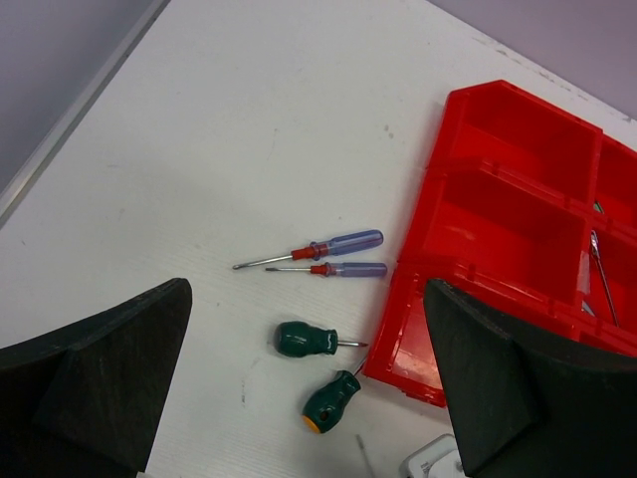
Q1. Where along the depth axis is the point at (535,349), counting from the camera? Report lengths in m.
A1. About 0.078 meters.

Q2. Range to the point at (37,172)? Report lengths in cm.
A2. About 36.3 centimeters.

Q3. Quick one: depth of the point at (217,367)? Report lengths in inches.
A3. About 14.1 inches.

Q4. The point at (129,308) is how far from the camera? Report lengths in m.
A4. About 0.109 meters.

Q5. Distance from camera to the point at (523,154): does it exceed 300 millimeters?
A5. Yes.

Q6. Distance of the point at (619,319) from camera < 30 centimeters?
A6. No.

